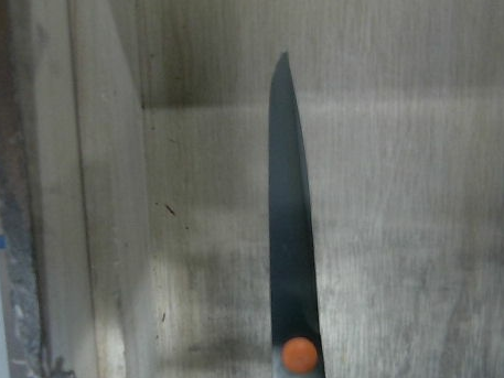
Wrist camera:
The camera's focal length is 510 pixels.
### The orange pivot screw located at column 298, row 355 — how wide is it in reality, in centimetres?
1.0cm

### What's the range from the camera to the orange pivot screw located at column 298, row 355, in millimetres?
146mm

